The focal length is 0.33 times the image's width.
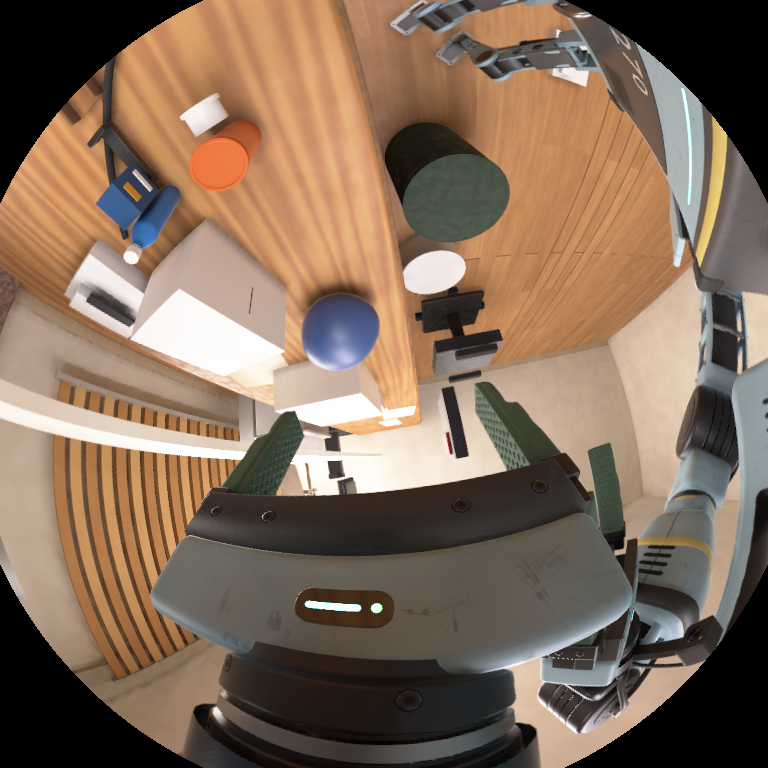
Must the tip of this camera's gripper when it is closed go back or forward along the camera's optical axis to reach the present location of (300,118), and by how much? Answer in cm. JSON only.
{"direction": "forward", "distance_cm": 10.2}

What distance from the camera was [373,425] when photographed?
3.592m

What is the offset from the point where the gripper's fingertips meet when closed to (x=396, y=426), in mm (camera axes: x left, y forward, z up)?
(-202, 3955, -672)

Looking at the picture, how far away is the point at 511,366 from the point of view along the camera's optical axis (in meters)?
4.319

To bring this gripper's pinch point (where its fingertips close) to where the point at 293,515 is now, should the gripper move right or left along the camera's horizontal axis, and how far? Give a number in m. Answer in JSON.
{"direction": "left", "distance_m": 0.024}

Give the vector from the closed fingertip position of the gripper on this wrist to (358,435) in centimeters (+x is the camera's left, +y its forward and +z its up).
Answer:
(45.1, 429.7, -89.4)

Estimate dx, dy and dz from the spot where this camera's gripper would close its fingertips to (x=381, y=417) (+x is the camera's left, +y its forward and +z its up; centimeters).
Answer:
(3.1, 292.3, -38.8)

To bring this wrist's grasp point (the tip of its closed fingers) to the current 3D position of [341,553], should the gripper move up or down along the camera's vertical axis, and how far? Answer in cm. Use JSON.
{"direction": "down", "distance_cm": 2.0}

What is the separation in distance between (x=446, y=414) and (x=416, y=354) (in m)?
1.649

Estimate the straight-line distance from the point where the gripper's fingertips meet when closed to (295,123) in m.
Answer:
0.511

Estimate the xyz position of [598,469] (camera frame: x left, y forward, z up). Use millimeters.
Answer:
(-167, 142, -66)

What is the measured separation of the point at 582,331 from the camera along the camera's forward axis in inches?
135.92

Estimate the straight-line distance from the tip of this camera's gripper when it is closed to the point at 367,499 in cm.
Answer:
9.2

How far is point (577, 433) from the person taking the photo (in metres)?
3.770

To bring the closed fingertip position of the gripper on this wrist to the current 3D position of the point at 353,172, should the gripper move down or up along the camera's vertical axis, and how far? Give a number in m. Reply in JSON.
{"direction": "up", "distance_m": 0.449}

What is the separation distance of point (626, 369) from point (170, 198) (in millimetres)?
6389

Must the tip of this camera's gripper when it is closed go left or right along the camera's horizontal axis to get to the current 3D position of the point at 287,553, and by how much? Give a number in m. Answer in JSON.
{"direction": "left", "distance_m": 0.023}

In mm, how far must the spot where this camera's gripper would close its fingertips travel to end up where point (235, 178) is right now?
401

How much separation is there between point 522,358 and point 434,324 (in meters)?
2.740

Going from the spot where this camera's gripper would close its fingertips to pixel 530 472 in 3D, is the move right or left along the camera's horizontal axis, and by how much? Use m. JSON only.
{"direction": "right", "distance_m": 0.038}
